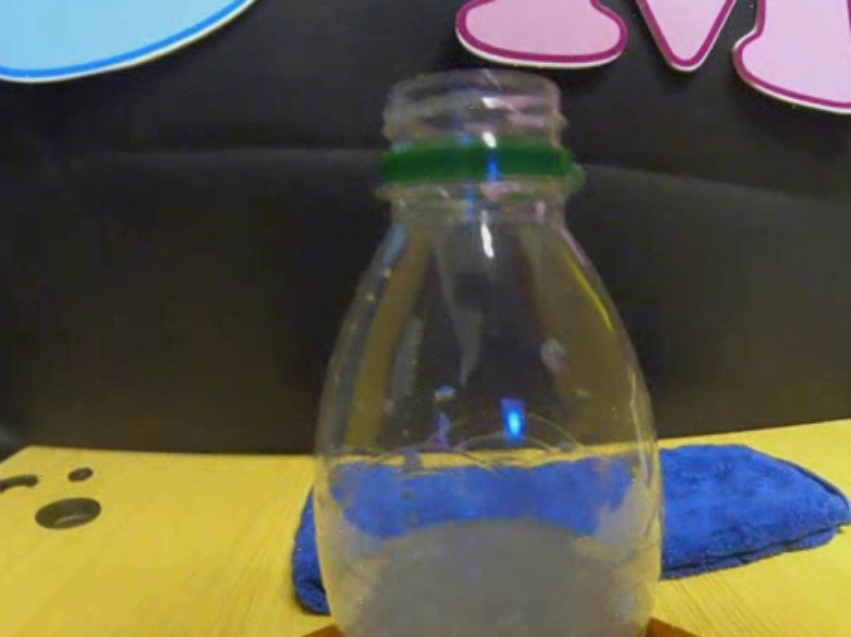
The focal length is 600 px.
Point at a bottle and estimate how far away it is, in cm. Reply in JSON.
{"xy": [487, 488], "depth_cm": 7.8}
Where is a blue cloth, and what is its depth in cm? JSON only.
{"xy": [756, 507], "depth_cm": 35.1}
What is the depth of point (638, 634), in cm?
9.4
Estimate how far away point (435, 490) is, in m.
0.079
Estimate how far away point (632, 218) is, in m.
0.416
